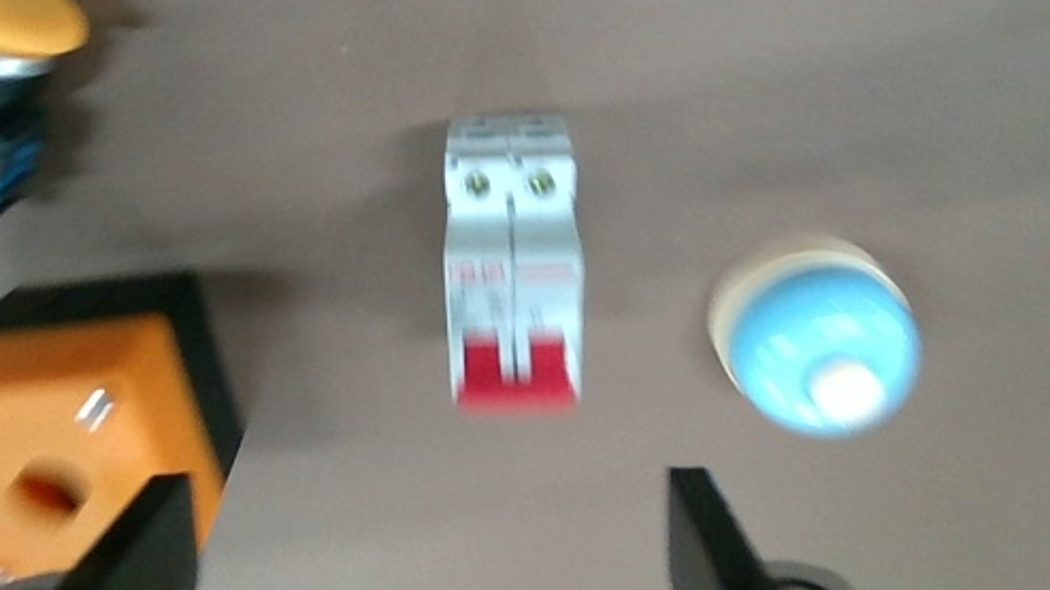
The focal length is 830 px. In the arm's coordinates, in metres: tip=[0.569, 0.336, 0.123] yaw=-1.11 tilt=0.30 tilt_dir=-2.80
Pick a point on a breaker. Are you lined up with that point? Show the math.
Breaker: at (514, 292)
Where the gripper would land: (451, 315)
Offset right in the image ≈ 0.017 m
Offset up in the image ≈ 0.007 m
Image right, in the arm's axes = (cos(yaw), sin(yaw)) = (cos(-1.11), sin(-1.11)) = (0.445, -0.896)
Image up, in the arm's axes = (-sin(yaw), cos(yaw)) = (0.896, 0.445)
Move = offset right × image right + offset up × image up = 0.017 × (0.445, -0.896) + 0.007 × (0.896, 0.445) = (0.014, -0.012) m
New position = tip + move = (0.569, 0.336) + (0.014, -0.012) = (0.583, 0.324) m
Distance to move = √(0.014² + (-0.012)²) = 0.018 m
Lined up (within 0.02 m)? 0.018 < 0.02, so yes
